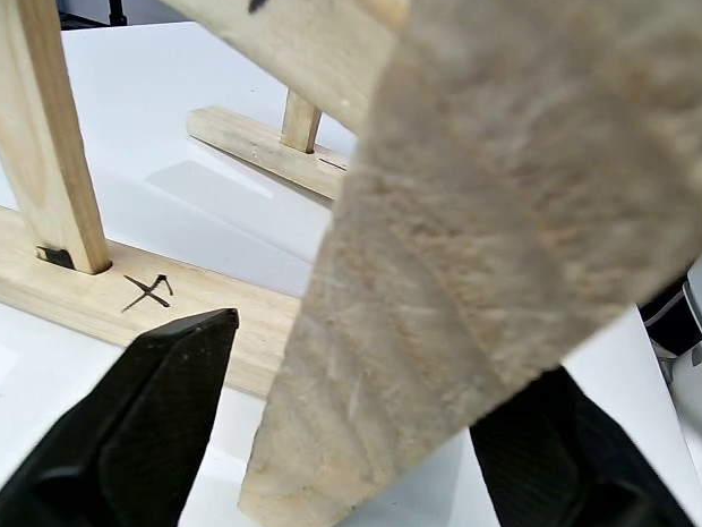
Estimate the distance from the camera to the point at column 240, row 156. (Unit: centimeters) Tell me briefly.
I'd say 28.9 cm.

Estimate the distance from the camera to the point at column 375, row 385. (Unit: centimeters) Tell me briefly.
I'd say 6.2 cm.

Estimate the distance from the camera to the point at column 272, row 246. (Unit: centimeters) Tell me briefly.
I'd say 21.4 cm.

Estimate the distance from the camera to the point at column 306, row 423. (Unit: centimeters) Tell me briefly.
I'd say 7.2 cm.

